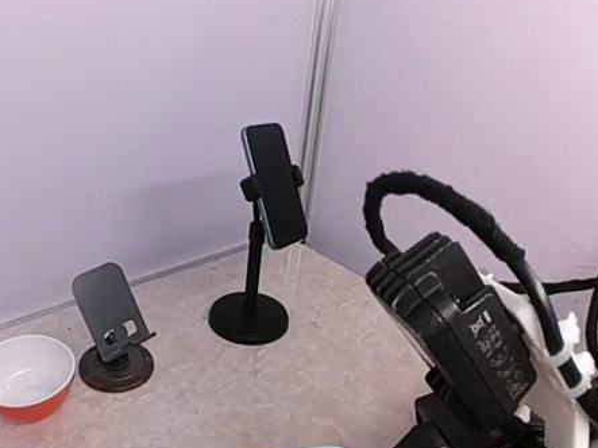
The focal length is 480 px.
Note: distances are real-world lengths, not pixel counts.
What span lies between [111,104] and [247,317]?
35.4 cm

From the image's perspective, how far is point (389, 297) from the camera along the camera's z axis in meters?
0.116

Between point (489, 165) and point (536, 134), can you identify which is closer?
point (536, 134)

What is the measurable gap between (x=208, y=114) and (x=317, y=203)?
0.329m

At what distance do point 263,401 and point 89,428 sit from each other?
0.200m

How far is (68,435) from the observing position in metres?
0.422

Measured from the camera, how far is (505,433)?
0.141 m

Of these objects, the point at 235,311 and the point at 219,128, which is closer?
the point at 235,311

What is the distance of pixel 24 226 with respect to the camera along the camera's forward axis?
574 mm

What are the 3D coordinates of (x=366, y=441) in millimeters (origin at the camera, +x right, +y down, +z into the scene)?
(76, 236, 480)

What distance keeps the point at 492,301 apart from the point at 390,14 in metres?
0.770

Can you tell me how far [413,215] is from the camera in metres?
0.826

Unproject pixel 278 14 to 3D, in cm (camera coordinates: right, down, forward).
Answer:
(-3.2, -36.4, 77.4)

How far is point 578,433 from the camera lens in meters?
0.117

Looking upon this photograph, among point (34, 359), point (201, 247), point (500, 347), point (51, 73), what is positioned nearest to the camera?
point (500, 347)

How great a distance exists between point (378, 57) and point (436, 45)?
11.6 cm

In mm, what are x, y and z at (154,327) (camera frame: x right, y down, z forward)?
(-196, 139, 617)

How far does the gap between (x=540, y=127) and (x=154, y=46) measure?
0.569m

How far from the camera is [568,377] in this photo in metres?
0.108

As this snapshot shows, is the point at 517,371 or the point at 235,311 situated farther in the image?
the point at 235,311

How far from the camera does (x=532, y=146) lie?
0.652 m

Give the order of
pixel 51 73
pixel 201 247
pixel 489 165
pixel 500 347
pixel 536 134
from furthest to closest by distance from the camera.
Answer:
pixel 201 247, pixel 489 165, pixel 536 134, pixel 51 73, pixel 500 347

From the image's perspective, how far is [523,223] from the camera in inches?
27.04
